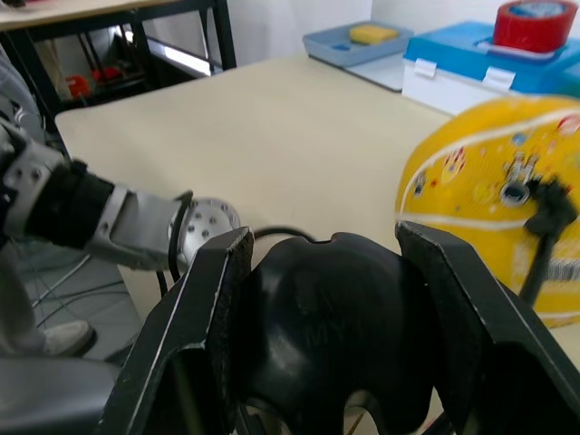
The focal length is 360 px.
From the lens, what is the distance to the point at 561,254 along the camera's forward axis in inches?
8.72

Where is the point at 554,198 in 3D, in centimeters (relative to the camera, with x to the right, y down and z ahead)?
(15.9, -0.9, 20.9)

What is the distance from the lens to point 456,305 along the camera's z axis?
0.07 meters

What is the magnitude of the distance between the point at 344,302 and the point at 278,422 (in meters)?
0.03

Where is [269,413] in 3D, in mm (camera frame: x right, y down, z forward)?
(-4, 38, 67)

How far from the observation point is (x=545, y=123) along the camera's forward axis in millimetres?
226

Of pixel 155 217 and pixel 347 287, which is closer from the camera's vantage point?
pixel 347 287

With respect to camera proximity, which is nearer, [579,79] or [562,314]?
[562,314]

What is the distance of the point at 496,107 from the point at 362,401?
0.26 meters

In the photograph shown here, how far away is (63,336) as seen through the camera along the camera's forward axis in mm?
1051

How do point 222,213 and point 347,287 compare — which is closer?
point 347,287

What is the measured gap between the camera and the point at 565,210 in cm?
20.6

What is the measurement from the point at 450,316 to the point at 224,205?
240mm

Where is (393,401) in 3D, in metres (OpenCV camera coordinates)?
(0.020, 0.035, 0.066)

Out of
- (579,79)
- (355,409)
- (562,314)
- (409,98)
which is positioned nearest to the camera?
(355,409)

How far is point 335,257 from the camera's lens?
79mm

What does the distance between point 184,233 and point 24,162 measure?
0.12 metres

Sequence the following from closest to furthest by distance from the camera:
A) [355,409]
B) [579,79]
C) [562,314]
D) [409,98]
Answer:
[355,409], [562,314], [579,79], [409,98]

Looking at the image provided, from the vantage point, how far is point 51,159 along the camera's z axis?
0.25m

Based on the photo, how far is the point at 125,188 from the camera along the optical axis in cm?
27.8

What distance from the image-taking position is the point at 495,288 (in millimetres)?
63

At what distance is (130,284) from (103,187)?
0.406 feet

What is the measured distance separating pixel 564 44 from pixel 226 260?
2.208 feet
